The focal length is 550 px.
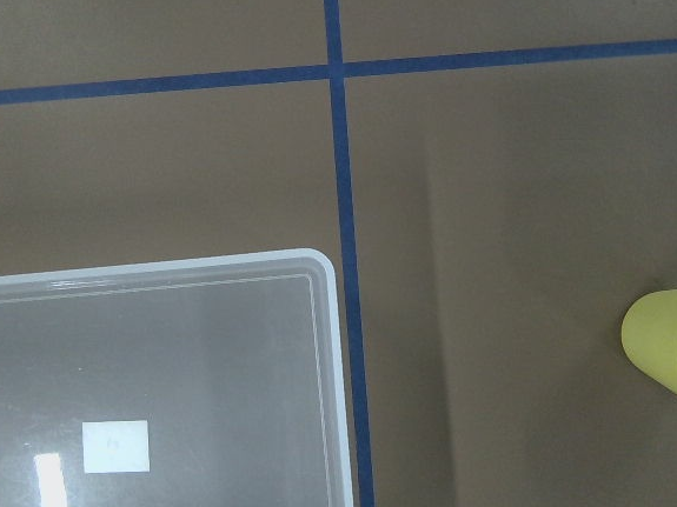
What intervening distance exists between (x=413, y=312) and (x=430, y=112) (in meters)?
0.136

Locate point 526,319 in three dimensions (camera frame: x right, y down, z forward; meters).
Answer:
(0.128, 0.045, 0.375)

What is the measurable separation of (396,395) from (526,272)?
4.81 inches

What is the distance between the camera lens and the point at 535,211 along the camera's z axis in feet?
1.230

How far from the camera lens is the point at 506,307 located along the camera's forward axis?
375 millimetres

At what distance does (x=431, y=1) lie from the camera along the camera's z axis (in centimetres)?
37.4

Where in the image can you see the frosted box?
(184, 262)

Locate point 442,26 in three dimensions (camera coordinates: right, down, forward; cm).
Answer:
(7.0, -15.4, 37.4)

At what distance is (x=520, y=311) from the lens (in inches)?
14.75

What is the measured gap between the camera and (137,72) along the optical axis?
14.60 inches

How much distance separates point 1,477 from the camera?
0.368 m

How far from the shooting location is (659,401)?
37.6 centimetres

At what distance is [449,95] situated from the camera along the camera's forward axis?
0.374 meters

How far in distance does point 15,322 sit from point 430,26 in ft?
1.140

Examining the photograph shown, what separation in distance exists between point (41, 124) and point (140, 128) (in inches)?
2.69
